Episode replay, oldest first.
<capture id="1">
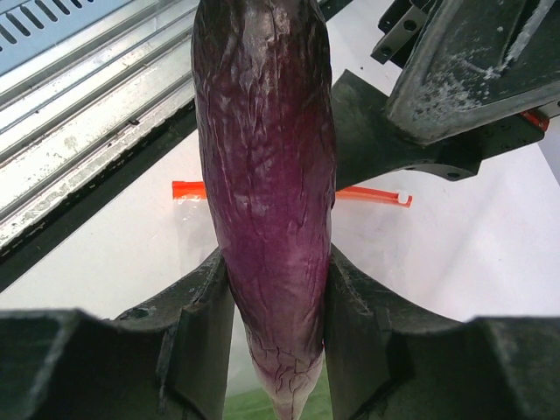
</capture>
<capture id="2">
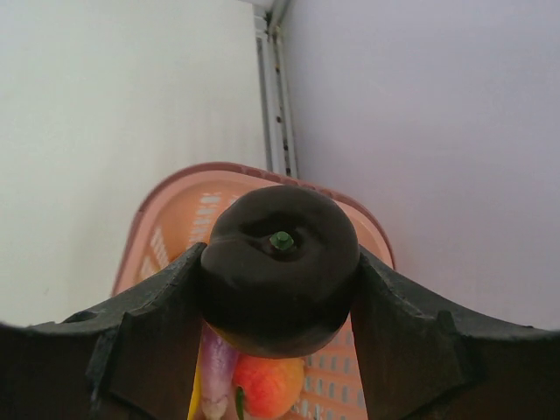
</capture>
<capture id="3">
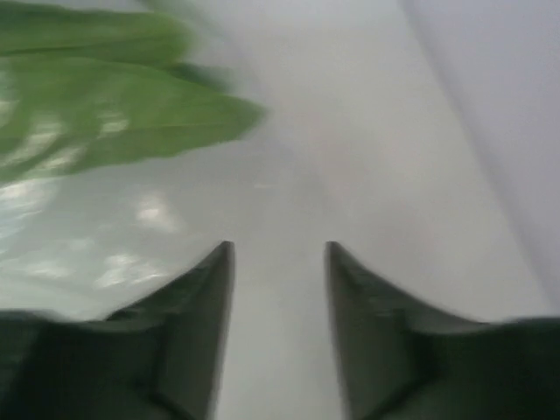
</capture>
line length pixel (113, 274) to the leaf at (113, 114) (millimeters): 148
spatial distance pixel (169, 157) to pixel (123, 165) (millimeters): 42
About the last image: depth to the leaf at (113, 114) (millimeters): 317
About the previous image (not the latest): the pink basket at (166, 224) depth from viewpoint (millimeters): 254
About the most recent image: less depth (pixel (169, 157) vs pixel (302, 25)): pixel (169, 157)
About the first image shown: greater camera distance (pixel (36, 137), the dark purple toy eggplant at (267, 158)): pixel (36, 137)
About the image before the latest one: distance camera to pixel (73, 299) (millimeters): 342
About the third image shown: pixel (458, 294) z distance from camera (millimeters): 433
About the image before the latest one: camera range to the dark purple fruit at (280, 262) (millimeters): 112
